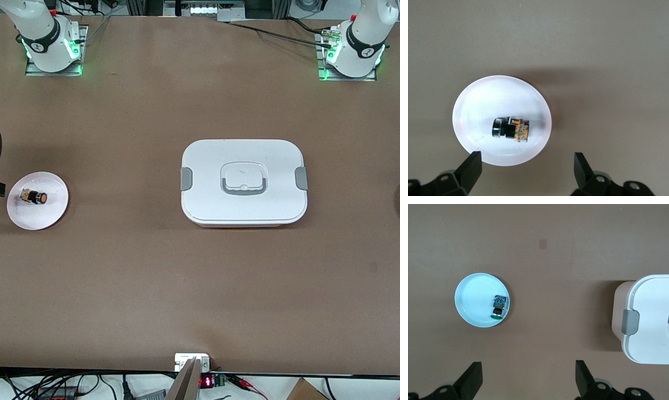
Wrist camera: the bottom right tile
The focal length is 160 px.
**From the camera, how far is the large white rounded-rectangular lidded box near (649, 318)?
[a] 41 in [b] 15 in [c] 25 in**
b

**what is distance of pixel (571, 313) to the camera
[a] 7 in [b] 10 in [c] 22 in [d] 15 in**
c

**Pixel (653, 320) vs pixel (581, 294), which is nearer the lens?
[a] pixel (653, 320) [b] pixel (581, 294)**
a

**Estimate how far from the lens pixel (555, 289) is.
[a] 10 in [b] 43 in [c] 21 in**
c

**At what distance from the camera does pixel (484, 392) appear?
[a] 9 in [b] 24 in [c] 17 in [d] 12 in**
b

